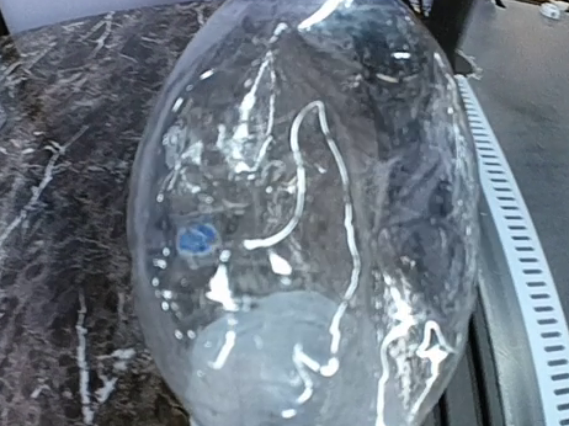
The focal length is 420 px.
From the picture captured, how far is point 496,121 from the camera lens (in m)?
0.413

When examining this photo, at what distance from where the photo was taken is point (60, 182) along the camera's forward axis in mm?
376

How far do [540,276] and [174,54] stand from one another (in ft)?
1.621

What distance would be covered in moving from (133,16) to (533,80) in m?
0.624

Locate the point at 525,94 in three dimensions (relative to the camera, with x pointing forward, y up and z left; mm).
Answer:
(450, 149, -295)

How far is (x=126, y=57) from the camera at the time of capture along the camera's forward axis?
21.05 inches

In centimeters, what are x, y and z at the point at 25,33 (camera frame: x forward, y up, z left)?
(65.8, 35.0, 49.3)

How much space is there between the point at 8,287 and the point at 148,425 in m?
0.177

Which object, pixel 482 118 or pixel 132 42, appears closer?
pixel 482 118

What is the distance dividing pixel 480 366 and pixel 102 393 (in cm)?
25.2

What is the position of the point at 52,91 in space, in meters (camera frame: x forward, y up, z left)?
(0.494, 0.166, 0.309)

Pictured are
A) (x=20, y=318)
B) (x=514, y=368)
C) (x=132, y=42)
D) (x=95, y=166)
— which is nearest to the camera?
(x=514, y=368)

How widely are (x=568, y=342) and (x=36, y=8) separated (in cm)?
101.4

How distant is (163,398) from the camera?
0.243 meters

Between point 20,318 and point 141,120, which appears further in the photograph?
point 141,120

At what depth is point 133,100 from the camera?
460mm

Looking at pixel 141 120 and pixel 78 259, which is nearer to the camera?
pixel 78 259

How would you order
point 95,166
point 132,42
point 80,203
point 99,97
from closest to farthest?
point 80,203 < point 95,166 < point 99,97 < point 132,42

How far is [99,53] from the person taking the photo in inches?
21.77

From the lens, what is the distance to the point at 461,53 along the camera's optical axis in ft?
1.671

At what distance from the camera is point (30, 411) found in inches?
9.16

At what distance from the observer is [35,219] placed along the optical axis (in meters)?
0.347

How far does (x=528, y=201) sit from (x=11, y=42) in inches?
33.49
